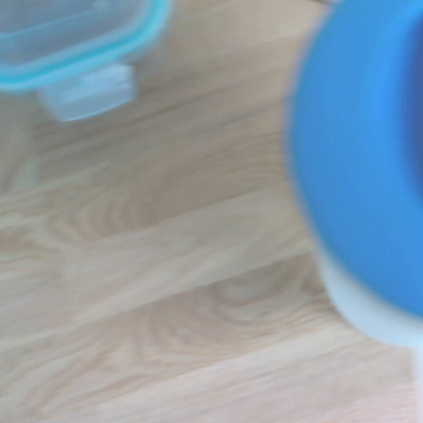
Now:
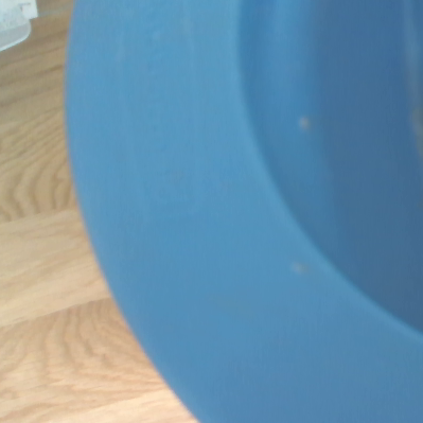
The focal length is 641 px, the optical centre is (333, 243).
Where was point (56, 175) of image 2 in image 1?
[142, 200]
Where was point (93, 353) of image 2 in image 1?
[175, 334]
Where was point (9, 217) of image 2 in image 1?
[106, 234]
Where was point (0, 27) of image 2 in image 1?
[107, 91]
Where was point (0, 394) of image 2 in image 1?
[104, 369]
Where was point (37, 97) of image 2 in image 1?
[125, 142]
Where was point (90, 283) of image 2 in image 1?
[173, 280]
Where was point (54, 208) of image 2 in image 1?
[142, 225]
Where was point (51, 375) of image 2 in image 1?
[144, 352]
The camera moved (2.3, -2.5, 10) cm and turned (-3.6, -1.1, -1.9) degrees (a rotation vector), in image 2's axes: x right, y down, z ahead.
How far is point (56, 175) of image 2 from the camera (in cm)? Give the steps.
Match in image 1: (142, 200)
Lens distortion: small
Corrected for the turn = (142, 200) rotated by (3.6, 1.1, 1.9) degrees = (156, 154)
Parallax in x = 156 − 56 = 100 px
Pixels from centre = 156 − 333 = -177 px
Depth = (focal length × move right − pixels from centre × move ahead) / parallax = (641 × 2.3 − (-177) × 10) / 100 = (1474.3 − (-1770)) / 100 = 3244.3 / 100 = 32.4 cm
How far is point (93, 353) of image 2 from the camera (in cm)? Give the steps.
Match in image 1: (175, 334)
Lens distortion: small
Corrected for the turn = (175, 334) rotated by (3.6, 1.1, 1.9) degrees = (187, 288)
Parallax in x = 187 − 93 = 94 px
Pixels from centre = 187 − 333 = -146 px
Depth = (focal length × move right − pixels from centre × move ahead) / parallax = (641 × 2.3 − (-146) × 10) / 94 = (1474.3 − (-1460)) / 94 = 2934.3 / 94 = 31.2 cm
